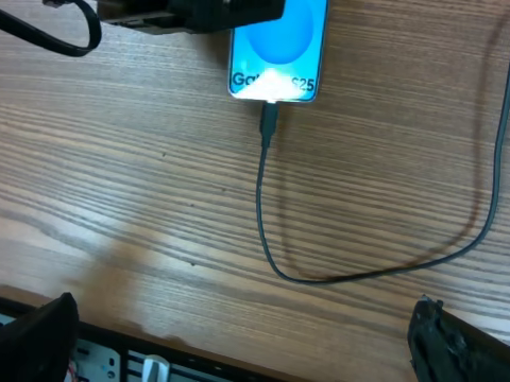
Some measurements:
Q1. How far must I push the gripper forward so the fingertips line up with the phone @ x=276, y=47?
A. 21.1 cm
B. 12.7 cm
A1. A

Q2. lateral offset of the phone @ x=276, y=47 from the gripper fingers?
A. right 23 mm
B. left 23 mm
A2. A

